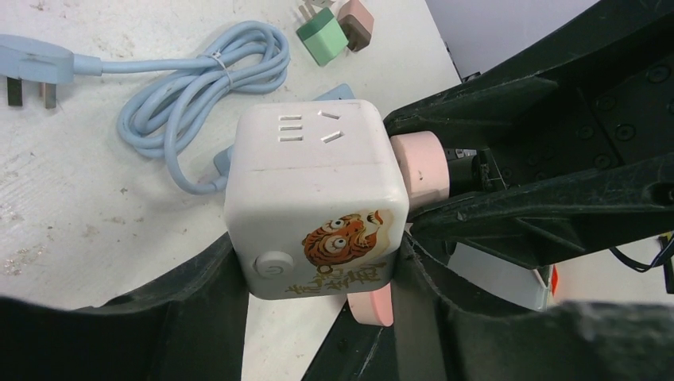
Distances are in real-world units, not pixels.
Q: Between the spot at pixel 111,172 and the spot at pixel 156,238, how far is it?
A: about 5.4 centimetres
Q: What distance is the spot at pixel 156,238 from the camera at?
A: about 24.3 centimetres
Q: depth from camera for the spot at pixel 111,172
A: about 22.9 centimetres
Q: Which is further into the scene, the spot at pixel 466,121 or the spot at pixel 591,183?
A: the spot at pixel 466,121
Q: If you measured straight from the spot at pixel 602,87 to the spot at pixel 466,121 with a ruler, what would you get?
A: about 5.8 centimetres
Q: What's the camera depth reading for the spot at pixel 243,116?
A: about 12.6 centimetres
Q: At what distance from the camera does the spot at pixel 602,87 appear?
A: about 14.5 centimetres
